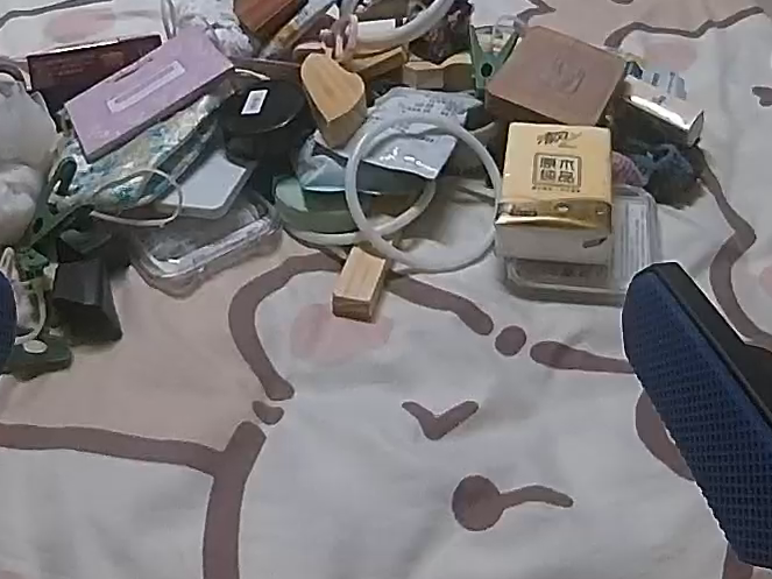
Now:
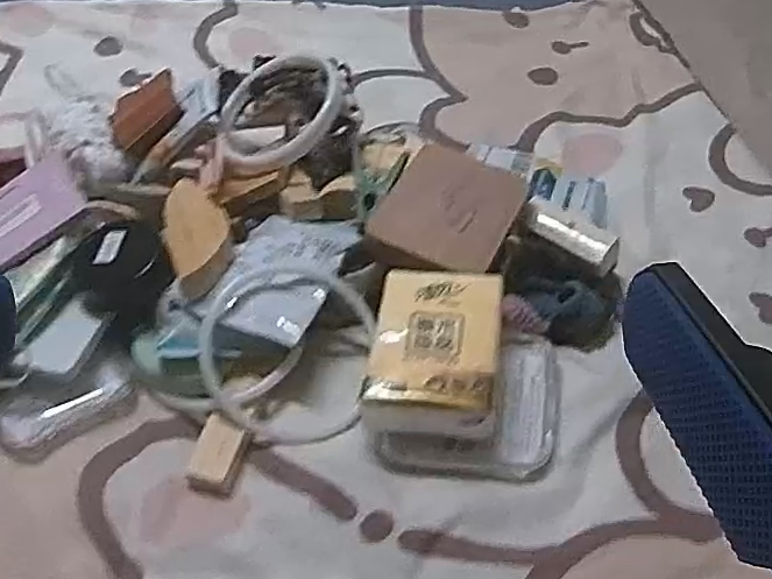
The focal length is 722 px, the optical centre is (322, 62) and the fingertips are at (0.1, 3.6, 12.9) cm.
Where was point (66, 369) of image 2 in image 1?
[216, 208]
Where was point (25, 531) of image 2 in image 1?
[178, 355]
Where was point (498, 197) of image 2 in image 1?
[601, 69]
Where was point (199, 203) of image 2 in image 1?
[333, 68]
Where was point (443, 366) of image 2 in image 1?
[568, 195]
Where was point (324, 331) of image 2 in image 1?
[452, 178]
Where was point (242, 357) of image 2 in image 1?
[381, 196]
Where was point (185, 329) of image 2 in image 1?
[330, 169]
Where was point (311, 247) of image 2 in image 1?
[438, 105]
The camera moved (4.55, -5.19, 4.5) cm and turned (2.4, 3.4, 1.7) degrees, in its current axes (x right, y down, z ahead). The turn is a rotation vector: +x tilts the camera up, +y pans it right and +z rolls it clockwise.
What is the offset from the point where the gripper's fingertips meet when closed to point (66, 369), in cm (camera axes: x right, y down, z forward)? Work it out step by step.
In image 1: (216, 208)
Lens distortion: too large to triangulate
Estimated depth: about 28.3 cm
Right of the camera: about -11.3 cm
Down from the camera: about 13.5 cm
Offset = (right, down, depth) - fingertips = (-11.3, 13.5, 28.3) - (0.1, 3.6, 12.9) = (-11.4, 9.9, 15.4) cm
Between the fingers? no
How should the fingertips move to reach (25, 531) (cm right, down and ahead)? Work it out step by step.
In image 1: (178, 355)
Lens distortion: too large to triangulate
Estimated depth: about 22.3 cm
Right of the camera: about -11.8 cm
Down from the camera: about 18.6 cm
Offset = (right, down, depth) - fingertips = (-11.8, 18.6, 22.3) - (0.1, 3.6, 12.9) = (-11.9, 15.0, 9.4) cm
Between the fingers? no
